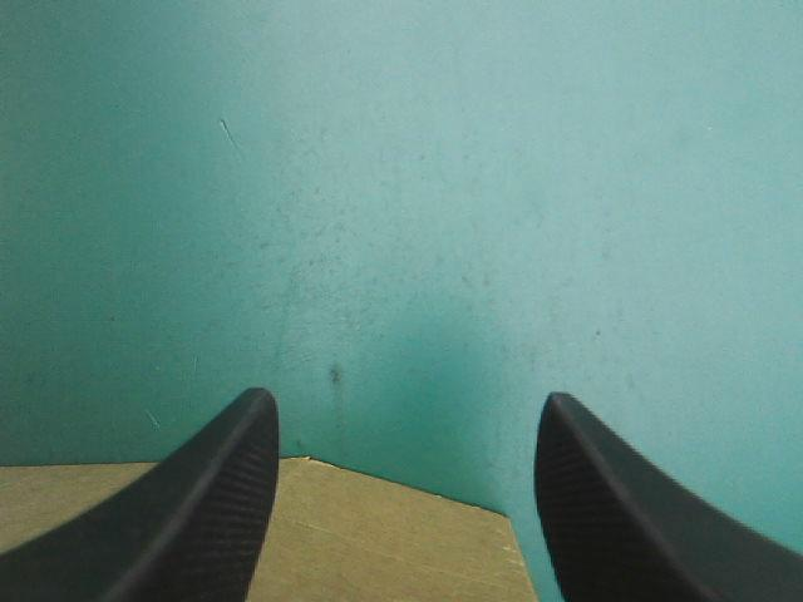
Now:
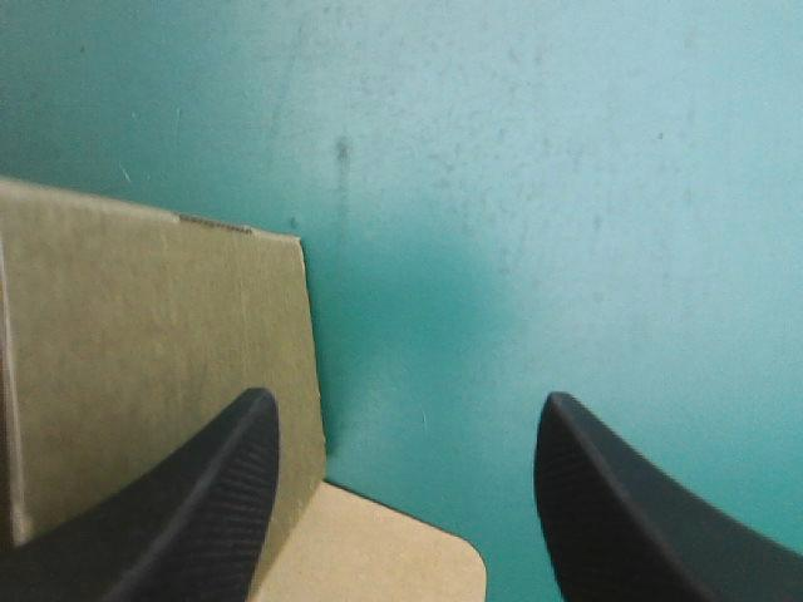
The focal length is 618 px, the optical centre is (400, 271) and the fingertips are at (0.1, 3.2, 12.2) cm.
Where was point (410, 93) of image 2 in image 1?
[386, 321]
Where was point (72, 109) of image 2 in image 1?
[106, 370]
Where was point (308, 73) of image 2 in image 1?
[300, 314]
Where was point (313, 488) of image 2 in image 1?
out of view
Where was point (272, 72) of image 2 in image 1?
[272, 317]
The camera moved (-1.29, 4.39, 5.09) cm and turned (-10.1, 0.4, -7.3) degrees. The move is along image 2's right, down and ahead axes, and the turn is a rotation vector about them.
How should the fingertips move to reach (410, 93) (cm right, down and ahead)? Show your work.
Match in image 1: (386, 321)
Lens distortion: small
Without the rotation = (386, 321) rotated by (10.1, -0.4, 7.3) degrees = (382, 210)
Disparity in y = 210 - 93 = 117 px
Pixels from centre = 210 - 271 = -61 px
Depth = (focal length × move down - pixels from centre × move ahead) / disparity = (618 × 4.39 - (-61) × 5.09) / 117 = (2713.02 - (-310.49)) / 117 = 3023.51 / 117 = 25.8 cm
Right of the camera = (x - centre x) × depth / focal length = (410 - 400) × 25.8 / 618 = 0.4 cm
Down from the camera = (y - centre y) × depth / focal length = (93 - 271) × 25.8 / 618 = -7.4 cm
Offset = (right, down, depth) - fingertips = (0.4, -7.4, 25.8) - (0.1, 3.2, 12.2) = (0.3, -10.6, 13.6) cm
Between the fingers? no
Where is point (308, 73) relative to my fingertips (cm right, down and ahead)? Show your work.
Match in image 1: (300, 314)
Lens distortion: small
Without the rotation = (300, 314) rotated by (10.1, -0.4, 7.3) degrees = (297, 192)
Disparity in y = 192 - 73 = 119 px
Pixels from centre = 192 - 271 = -79 px
Depth = (focal length × move down - pixels from centre × move ahead) / disparity = (618 × 4.39 - (-79) × 5.09) / 119 = (2713.02 - (-402.11)) / 119 = 3115.13 / 119 = 26.2 cm
Right of the camera = (x - centre x) × depth / focal length = (308 - 400) × 26.2 / 618 = -3.9 cm
Down from the camera = (y - centre y) × depth / focal length = (73 - 271) × 26.2 / 618 = -8.4 cm
Offset = (right, down, depth) - fingertips = (-3.9, -8.4, 26.2) - (0.1, 3.2, 12.2) = (-4.0, -11.6, 14.0) cm
Between the fingers? no
